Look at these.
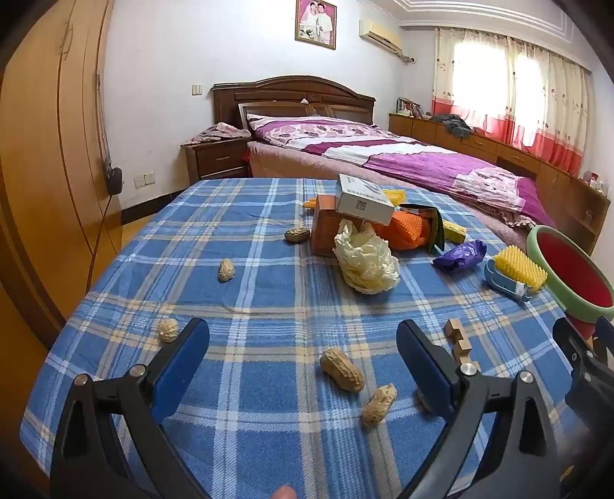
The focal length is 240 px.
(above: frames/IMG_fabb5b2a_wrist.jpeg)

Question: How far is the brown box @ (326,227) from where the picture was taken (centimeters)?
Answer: ~22.6 cm.

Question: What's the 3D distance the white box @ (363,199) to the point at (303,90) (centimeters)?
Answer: ~235.6 cm.

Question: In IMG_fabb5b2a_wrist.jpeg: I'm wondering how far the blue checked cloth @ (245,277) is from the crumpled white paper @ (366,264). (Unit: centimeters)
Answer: ~10.7 cm.

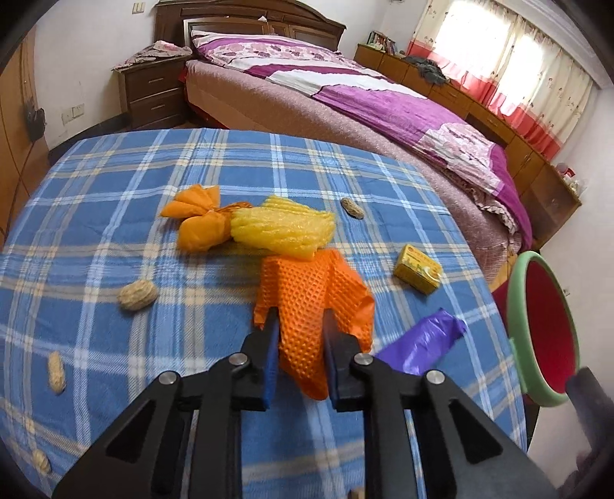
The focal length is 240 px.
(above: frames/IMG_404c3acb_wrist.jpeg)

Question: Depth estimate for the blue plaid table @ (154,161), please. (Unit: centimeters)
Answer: ~20.6 cm.

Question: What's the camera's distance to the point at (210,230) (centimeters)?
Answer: ~14.5 cm.

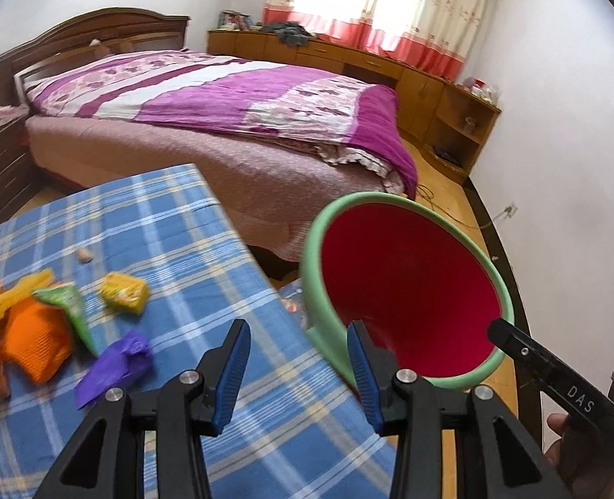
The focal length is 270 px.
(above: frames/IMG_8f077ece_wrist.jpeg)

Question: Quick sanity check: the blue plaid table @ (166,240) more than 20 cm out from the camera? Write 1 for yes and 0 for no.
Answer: 1

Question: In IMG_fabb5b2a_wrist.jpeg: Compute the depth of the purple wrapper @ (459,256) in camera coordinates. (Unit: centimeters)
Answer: ~21.0 cm.

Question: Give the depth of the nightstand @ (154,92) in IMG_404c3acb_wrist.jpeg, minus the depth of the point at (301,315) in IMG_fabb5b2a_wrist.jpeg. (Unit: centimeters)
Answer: 78.8 cm.

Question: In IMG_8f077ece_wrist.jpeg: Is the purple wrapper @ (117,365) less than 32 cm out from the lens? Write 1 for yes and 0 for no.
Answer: 1

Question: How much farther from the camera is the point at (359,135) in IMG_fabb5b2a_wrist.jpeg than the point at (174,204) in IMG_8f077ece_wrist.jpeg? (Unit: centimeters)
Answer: 158.4 cm.

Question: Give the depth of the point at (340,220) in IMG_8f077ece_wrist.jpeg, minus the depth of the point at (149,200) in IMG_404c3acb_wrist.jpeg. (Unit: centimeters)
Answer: 11.8 cm.

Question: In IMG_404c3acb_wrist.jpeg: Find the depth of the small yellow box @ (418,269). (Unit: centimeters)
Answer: ~17.9 cm.

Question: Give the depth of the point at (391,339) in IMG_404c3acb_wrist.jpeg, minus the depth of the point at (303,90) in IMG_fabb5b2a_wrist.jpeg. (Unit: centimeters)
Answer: -178.6 cm.

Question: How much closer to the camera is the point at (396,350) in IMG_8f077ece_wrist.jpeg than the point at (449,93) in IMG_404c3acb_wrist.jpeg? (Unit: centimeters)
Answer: 146.4 cm.

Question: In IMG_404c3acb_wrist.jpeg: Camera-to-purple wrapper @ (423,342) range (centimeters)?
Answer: ~13.4 cm.

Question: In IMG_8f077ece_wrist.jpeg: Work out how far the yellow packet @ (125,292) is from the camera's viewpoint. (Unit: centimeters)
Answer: ~17.8 cm.

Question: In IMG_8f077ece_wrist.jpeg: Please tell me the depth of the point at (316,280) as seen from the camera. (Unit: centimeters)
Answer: ~22.4 cm.

